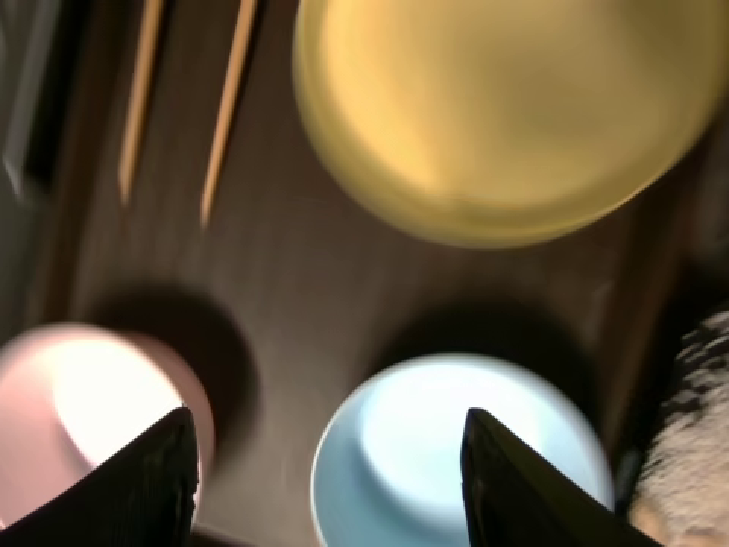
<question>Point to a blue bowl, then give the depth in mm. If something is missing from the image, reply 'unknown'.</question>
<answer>(435, 442), 251 millimetres</answer>
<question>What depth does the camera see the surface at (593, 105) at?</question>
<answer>235 millimetres.</answer>
